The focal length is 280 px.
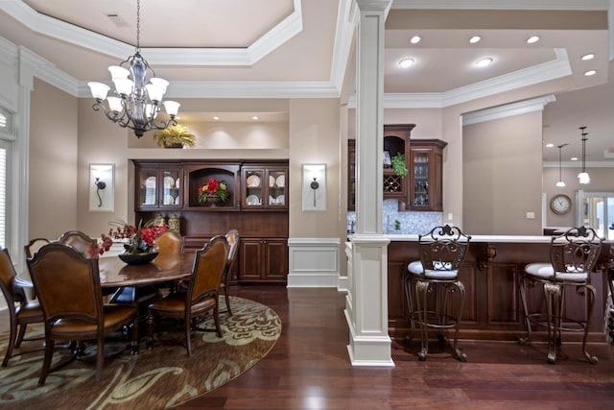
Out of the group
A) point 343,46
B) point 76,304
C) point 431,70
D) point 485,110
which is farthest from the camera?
point 485,110

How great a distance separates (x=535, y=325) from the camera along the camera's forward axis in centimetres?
281

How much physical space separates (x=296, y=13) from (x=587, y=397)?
14.2ft

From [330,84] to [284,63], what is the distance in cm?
90

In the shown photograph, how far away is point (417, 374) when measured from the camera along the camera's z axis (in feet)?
7.43

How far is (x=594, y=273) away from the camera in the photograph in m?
2.80

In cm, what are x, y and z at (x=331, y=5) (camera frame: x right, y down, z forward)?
(26, -210, 292)

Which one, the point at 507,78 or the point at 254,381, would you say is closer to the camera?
the point at 254,381

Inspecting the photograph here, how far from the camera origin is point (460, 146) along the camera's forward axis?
4781 mm

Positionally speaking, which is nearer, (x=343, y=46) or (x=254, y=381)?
(x=254, y=381)

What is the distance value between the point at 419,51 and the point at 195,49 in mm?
3086

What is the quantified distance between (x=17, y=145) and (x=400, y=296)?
533 centimetres

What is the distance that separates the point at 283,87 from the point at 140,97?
2.33 meters

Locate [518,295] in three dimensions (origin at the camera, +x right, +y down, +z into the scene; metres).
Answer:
(2.14, 0.91, 2.81)

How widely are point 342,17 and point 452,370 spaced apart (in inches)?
141

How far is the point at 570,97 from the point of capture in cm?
471

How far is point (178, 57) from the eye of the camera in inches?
157

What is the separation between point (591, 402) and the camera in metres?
1.95

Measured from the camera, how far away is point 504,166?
4867mm

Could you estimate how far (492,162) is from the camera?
4953 mm

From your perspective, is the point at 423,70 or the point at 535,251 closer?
the point at 535,251

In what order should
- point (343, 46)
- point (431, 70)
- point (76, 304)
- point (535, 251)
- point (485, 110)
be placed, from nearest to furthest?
point (76, 304) → point (535, 251) → point (343, 46) → point (431, 70) → point (485, 110)

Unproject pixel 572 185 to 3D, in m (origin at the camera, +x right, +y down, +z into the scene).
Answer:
(8.93, -0.65, 9.33)
